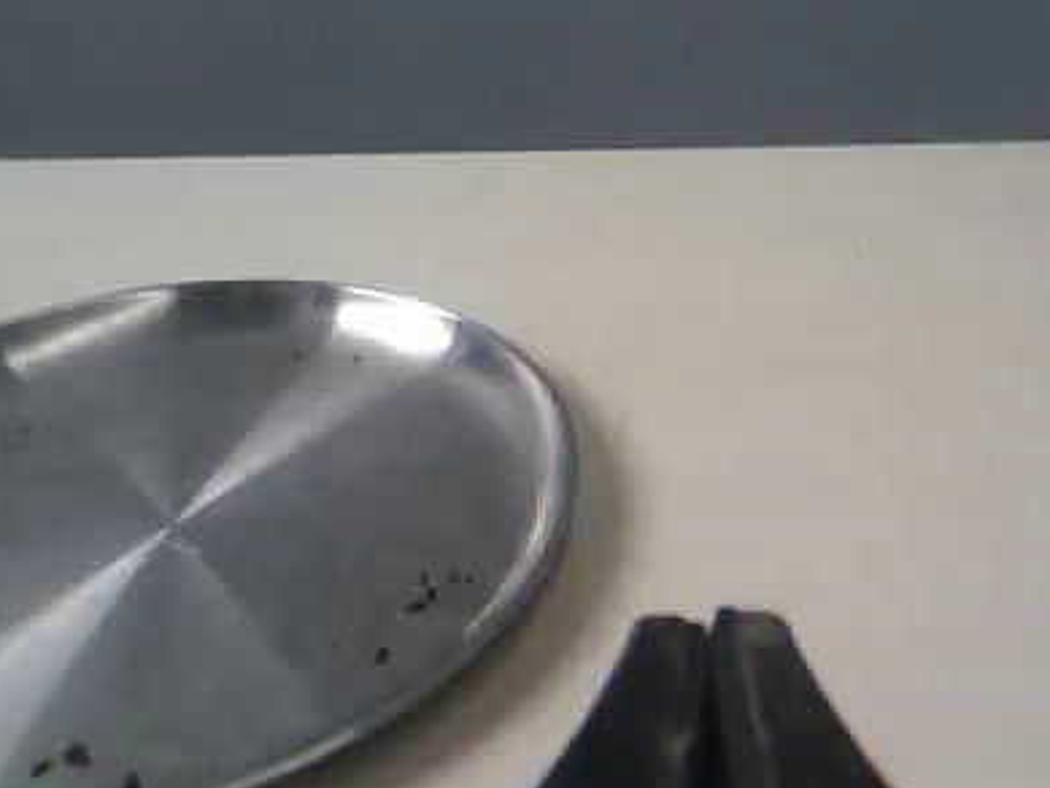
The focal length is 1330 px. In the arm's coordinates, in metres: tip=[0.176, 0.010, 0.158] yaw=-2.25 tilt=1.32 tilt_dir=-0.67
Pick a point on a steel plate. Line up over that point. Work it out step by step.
Steel plate: at (508, 546)
Where the gripper would land: below the picture
Error right in the picture ~ -0.059 m
Error up in the picture ~ 0.213 m
Picture right, in the arm's axes = (cos(yaw), sin(yaw)) = (cos(-2.25), sin(-2.25)) = (-0.628, -0.778)
Picture up, in the arm's axes = (-sin(yaw), cos(yaw)) = (0.778, -0.628)
Move = error right * picture right + error up * picture up = -0.059 * (-0.628, -0.778) + 0.213 * (0.778, -0.628) = (0.203, -0.088) m
New position = tip + move = (0.176, 0.010) + (0.203, -0.088) = (0.379, -0.078) m
Length of the move = sqrt(0.203**2 + (-0.088)**2) = 0.221 m
Lined up before moving (within 0.02 m)? 0.221 >= 0.02, so no
